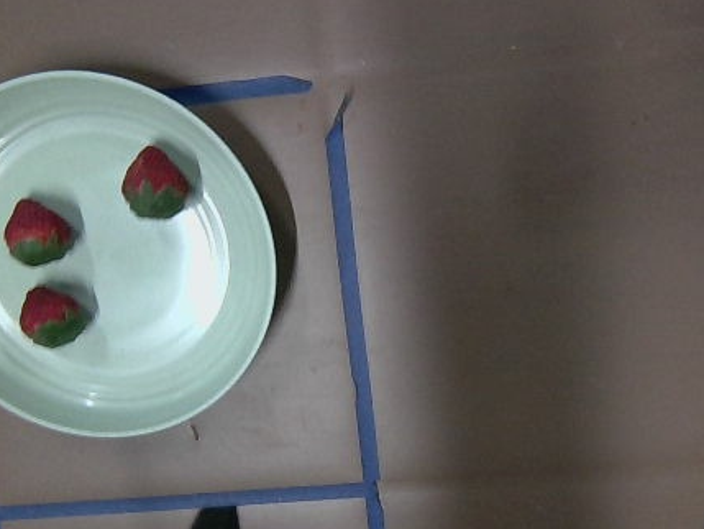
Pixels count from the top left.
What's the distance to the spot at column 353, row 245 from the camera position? approximately 42.2 centimeters
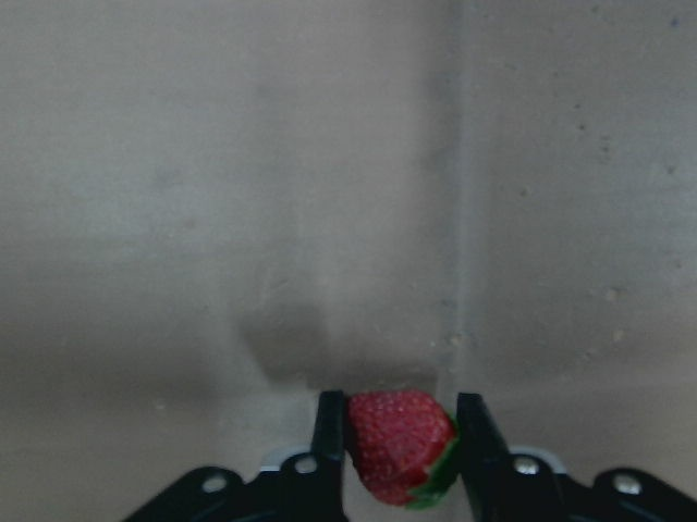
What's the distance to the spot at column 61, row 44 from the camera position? approximately 12.2 centimeters
